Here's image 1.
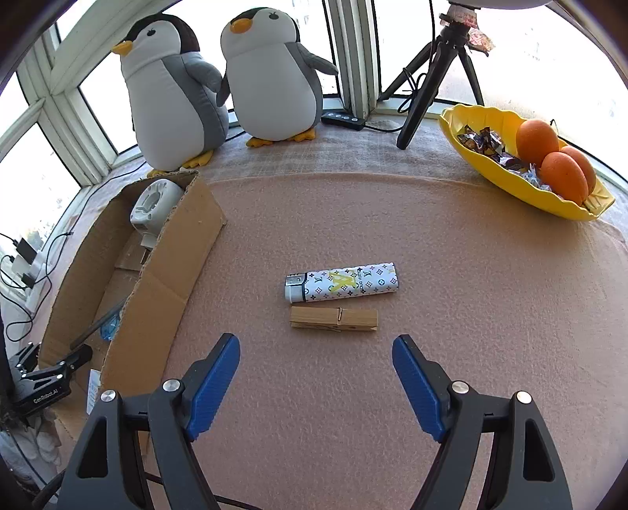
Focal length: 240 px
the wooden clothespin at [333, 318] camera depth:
0.15 metres
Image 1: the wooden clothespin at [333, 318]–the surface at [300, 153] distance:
0.22 metres
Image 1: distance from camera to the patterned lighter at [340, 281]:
0.17 metres
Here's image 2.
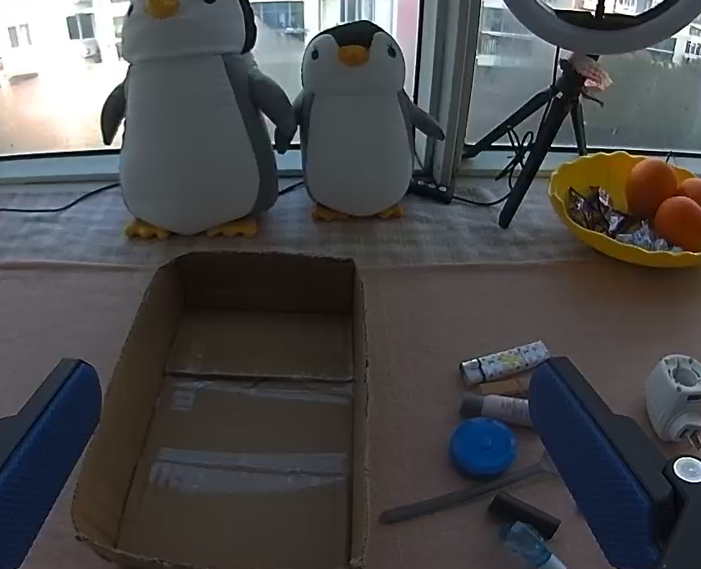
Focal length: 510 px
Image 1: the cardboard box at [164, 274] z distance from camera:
0.16 metres
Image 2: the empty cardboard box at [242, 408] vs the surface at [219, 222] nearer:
The empty cardboard box at [242, 408]
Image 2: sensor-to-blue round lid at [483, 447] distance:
0.35 metres
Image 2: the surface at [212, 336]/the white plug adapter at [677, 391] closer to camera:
The white plug adapter at [677, 391]
